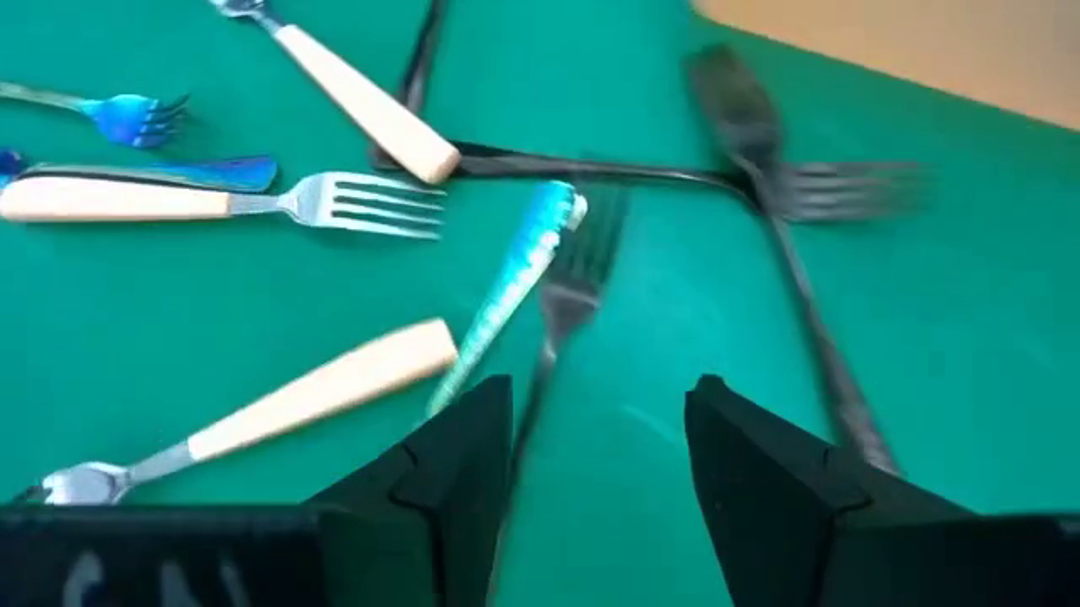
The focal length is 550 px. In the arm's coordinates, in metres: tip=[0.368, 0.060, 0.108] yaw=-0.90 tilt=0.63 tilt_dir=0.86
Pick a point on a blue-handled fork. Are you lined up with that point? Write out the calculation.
Blue-handled fork: at (508, 304)
Spot straight below the gripper: (609, 426)
Gap right in the image: about -0.041 m
Gap up in the image: about 0.051 m
Image right, in the arm's axes = (cos(yaw), sin(yaw)) = (cos(-0.90), sin(-0.90)) = (0.622, -0.783)
Image up, in the arm's axes = (-sin(yaw), cos(yaw)) = (0.783, 0.622)
Move = gap right * image right + gap up * image up = -0.041 * (0.622, -0.783) + 0.051 * (0.783, 0.622) = (0.014, 0.064) m
Target = tip + move = (0.368, 0.060) + (0.014, 0.064) = (0.382, 0.124) m
Distance to move = sqrt(0.014^2 + 0.064^2) = 0.066 m
Lined up (within 0.02 m)? 0.066 >= 0.02, so no
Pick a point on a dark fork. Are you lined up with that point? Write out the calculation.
Dark fork: at (839, 378)
Spot straight below the gripper: (609, 426)
Gap right in the image: about 0.090 m
Gap up in the image: about 0.019 m
Image right, in the arm's axes = (cos(yaw), sin(yaw)) = (cos(-0.90), sin(-0.90)) = (0.622, -0.783)
Image up, in the arm's axes = (-sin(yaw), cos(yaw)) = (0.783, 0.622)
Move = gap right * image right + gap up * image up = 0.090 * (0.622, -0.783) + 0.019 * (0.783, 0.622) = (0.071, -0.059) m
Target = tip + move = (0.368, 0.060) + (0.071, -0.059) = (0.439, 0.001) m
Distance to move = sqrt(0.071^2 + (-0.059)^2) = 0.092 m
Lined up (within 0.02 m)? 0.092 >= 0.02, so no
